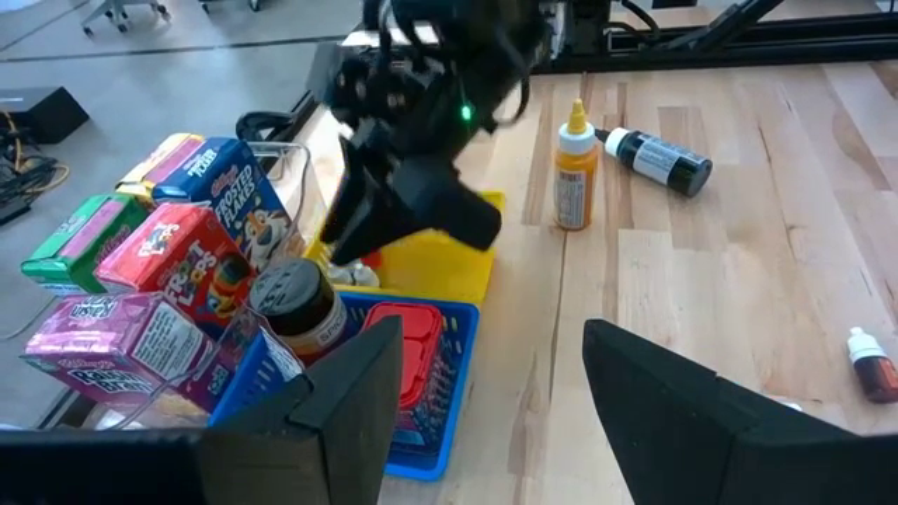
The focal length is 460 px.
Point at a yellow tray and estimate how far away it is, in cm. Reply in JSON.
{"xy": [435, 268], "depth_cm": 40.3}
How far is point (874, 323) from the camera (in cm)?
30.8
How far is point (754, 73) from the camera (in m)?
0.516
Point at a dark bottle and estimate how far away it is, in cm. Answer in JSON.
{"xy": [874, 366], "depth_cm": 27.3}
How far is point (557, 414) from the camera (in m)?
0.303
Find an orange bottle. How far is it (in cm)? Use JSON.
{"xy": [578, 142], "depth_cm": 34.2}
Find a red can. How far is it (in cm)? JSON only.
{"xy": [428, 365], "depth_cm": 25.4}
